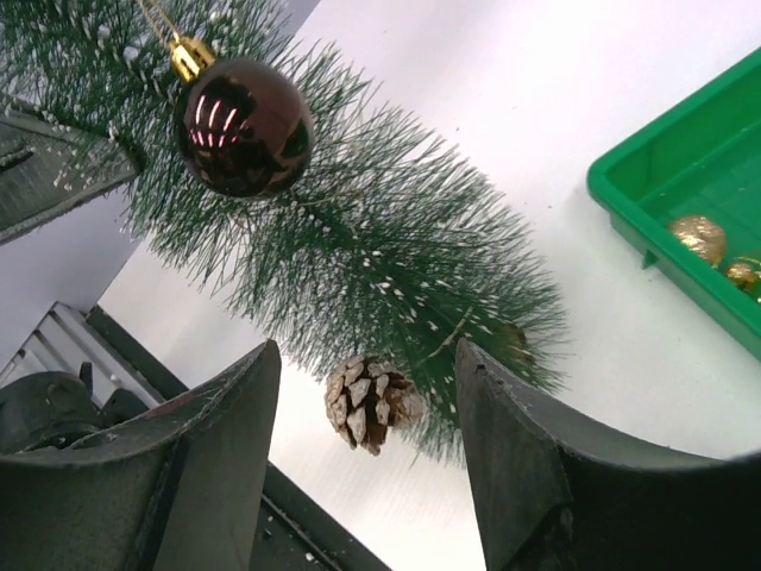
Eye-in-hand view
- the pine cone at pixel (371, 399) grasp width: 3.5cm.
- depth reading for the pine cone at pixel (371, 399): 18.2cm.
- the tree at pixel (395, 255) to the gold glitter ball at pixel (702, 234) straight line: 21.9cm.
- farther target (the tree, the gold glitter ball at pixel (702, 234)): The gold glitter ball.
